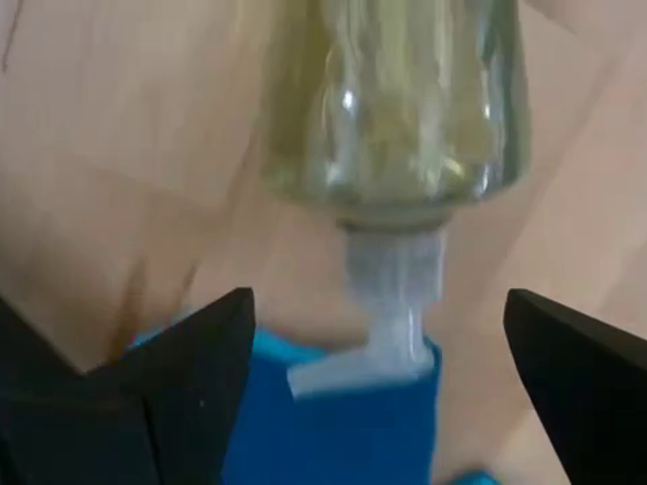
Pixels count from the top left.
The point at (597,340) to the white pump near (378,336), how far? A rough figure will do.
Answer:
Straight-line distance, the point at (597,340) to the white pump near (378,336): 8 cm.
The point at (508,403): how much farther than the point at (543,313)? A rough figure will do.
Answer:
The distance from the camera to the point at (508,403) exceeds that to the point at (543,313) by 8 cm.
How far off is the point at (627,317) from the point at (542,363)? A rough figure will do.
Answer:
The segment joining the point at (542,363) and the point at (627,317) has a length of 11 cm.
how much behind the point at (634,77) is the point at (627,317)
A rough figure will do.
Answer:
Compared with the point at (634,77), the point at (627,317) is farther from the lens by 3 cm.
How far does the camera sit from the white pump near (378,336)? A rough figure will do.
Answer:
Looking through the camera, the white pump near (378,336) is about 15 cm away.
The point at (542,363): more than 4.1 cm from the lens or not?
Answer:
yes
